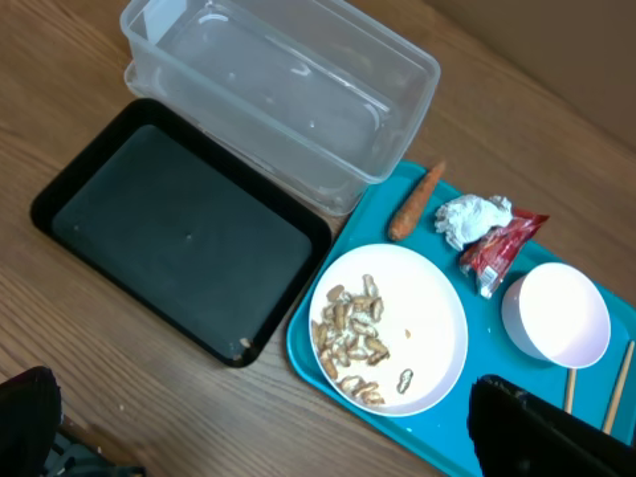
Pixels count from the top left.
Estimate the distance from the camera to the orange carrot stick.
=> ~50.4 cm
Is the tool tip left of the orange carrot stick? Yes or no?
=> yes
